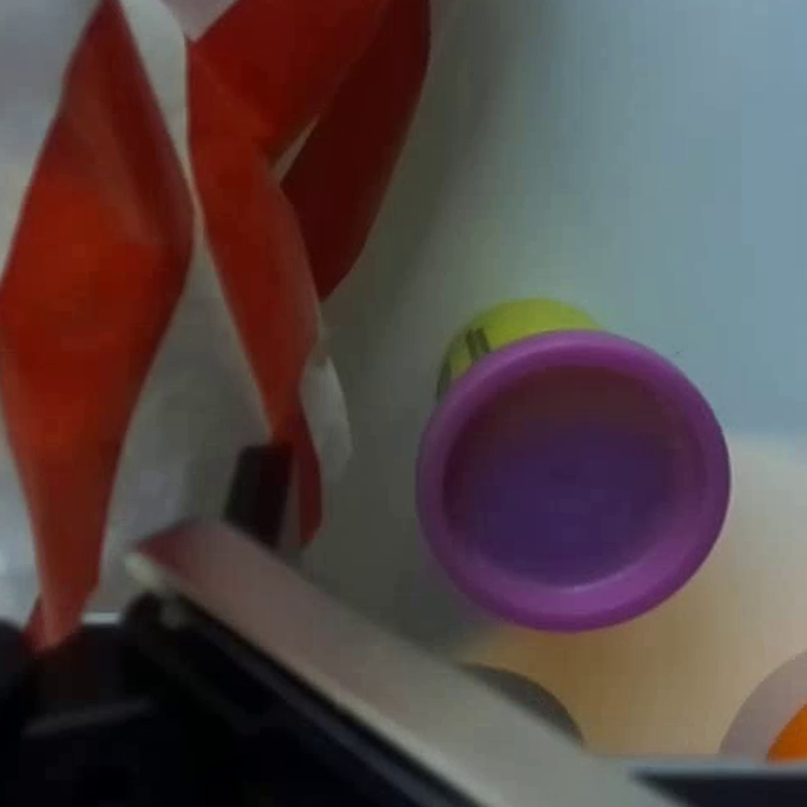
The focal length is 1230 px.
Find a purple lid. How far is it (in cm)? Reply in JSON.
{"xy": [576, 479], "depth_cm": 19.4}
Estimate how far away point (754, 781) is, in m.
0.09
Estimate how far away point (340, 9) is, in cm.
18.5
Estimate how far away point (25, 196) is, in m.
0.14
